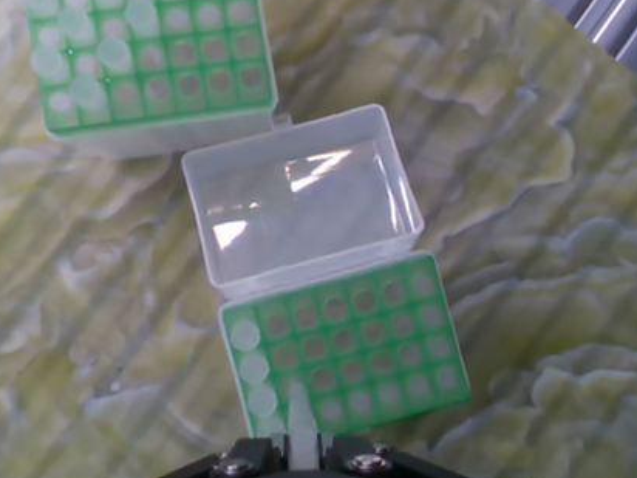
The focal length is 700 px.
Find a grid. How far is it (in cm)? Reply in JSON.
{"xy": [350, 336], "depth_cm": 38.1}
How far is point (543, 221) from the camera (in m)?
0.524
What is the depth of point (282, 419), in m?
0.377
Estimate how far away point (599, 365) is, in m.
0.527
